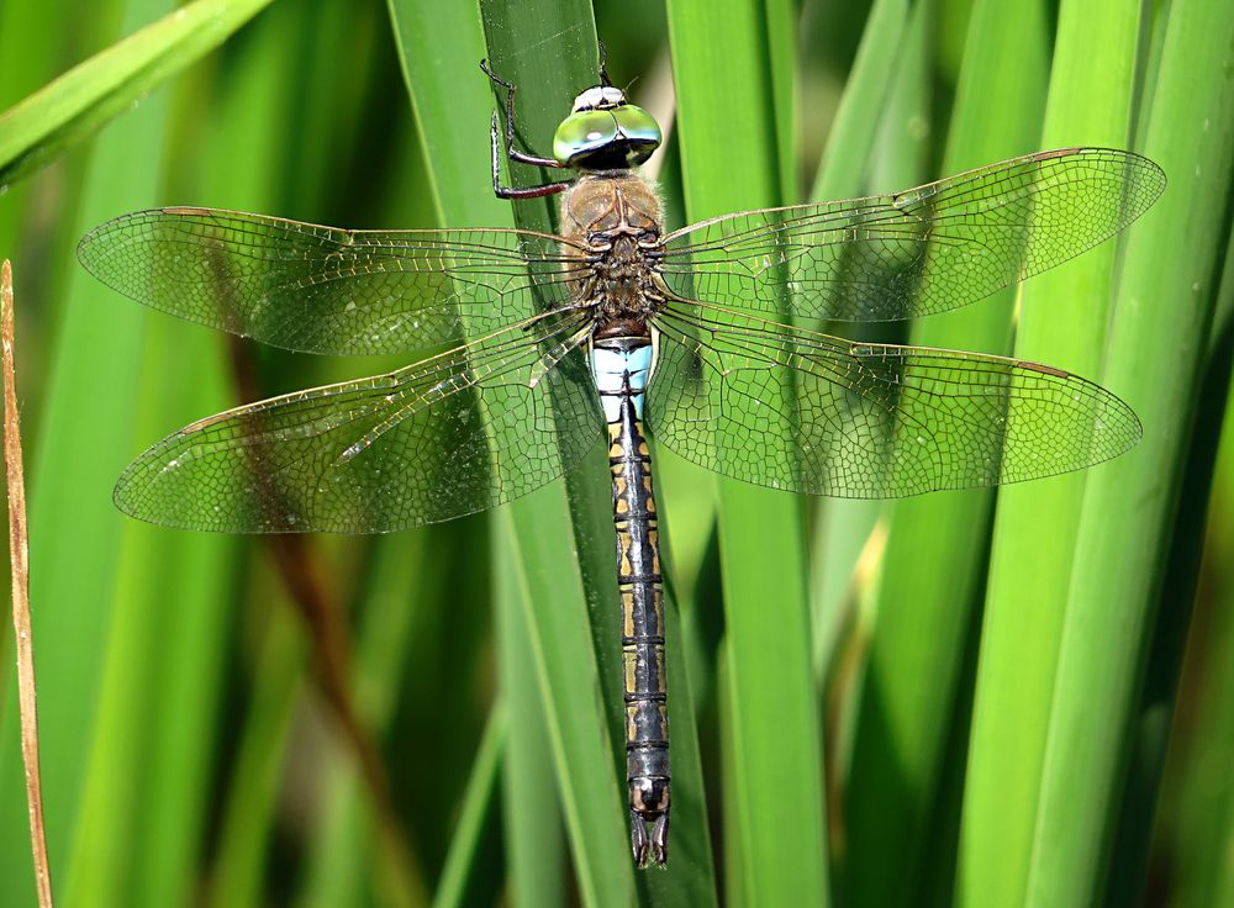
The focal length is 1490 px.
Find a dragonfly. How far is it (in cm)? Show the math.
Position in the image: (626, 359)
Edges: (122, 478), (1159, 189)
Apparent span = sqrt((1159 - 122)^2 + (478 - 189)^2) = 1077 px
Real span ≈ 9.5 cm
Depth = focal length * real span / apparent span = 1490 * 9.5 / 1077 = 13.1 cm
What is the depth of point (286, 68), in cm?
13.4
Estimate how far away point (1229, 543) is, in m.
0.15
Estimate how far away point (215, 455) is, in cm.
12.6
